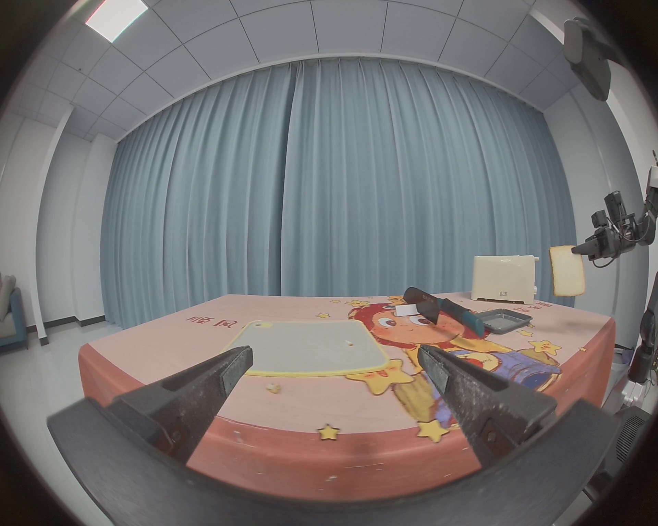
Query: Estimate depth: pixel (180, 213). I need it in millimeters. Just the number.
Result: 1256
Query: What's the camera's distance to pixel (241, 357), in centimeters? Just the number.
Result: 8.8
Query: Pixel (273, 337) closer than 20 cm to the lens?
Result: Nope.
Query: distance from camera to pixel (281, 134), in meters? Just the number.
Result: 1.165
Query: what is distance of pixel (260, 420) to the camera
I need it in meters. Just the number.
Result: 0.125
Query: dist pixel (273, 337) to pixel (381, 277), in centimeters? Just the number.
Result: 92.6
